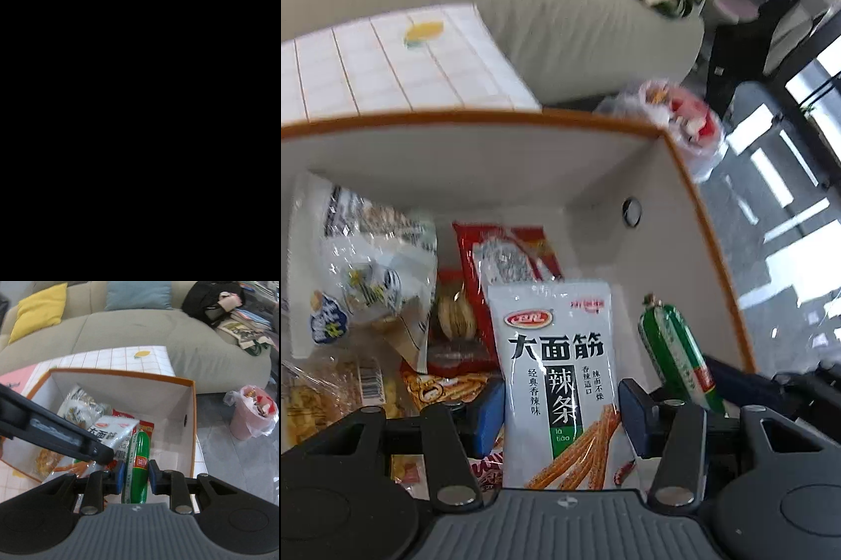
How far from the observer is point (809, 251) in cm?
160.9

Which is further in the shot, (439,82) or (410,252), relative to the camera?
(439,82)

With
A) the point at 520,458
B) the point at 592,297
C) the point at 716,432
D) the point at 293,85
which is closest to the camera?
the point at 716,432

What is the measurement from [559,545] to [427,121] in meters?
0.192

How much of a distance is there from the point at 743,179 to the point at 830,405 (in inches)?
71.07

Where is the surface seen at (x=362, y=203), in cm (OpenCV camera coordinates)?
(-10.6, -4.2, 17.5)

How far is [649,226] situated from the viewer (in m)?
0.272

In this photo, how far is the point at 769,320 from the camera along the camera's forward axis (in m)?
1.378

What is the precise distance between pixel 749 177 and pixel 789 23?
1018mm

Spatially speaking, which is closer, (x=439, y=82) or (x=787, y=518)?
(x=787, y=518)

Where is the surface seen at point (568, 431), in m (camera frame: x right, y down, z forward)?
(0.003, 0.058, 0.134)

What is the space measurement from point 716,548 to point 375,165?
0.743 feet

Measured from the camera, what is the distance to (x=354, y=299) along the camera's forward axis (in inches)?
6.56

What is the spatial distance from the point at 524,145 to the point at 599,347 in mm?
137

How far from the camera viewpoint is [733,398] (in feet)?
0.481

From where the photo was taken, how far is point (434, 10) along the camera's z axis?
0.368 m

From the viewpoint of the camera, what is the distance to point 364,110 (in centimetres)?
28.2

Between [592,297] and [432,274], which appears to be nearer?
[592,297]

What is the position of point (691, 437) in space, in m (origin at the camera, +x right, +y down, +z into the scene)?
(0.031, 0.037, 0.077)

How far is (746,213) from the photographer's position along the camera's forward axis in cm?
154.5

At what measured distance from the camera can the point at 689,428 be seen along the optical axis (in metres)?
0.083

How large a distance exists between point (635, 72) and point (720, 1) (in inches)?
18.31

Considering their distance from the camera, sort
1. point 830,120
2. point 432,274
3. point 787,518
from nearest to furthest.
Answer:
point 787,518
point 432,274
point 830,120
